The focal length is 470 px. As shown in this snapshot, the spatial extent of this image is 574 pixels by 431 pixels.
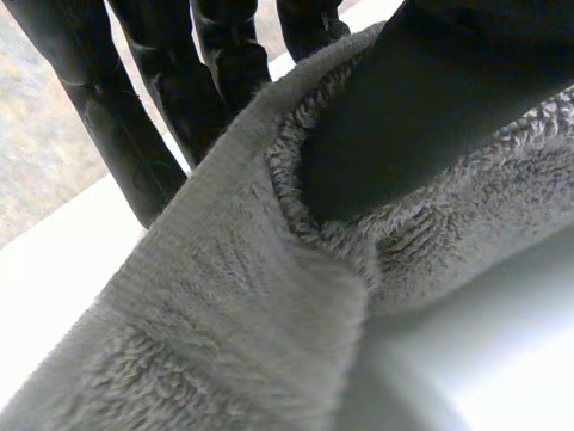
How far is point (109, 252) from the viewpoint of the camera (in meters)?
0.488

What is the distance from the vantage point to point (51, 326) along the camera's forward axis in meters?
0.420

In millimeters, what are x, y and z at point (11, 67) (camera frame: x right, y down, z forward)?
(-357, -192, 611)

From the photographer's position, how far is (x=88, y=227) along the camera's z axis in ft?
1.877

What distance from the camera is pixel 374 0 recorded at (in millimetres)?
756

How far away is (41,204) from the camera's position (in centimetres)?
68.0

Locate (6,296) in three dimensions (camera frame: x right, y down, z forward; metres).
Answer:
(-0.317, 0.092, 0.527)

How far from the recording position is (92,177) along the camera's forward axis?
698 mm

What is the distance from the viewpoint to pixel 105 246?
50.5 centimetres

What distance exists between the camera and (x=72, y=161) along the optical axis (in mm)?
680

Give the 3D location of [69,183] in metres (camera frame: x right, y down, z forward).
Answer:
(-0.317, -0.047, 0.687)

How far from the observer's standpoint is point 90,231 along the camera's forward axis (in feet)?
1.846
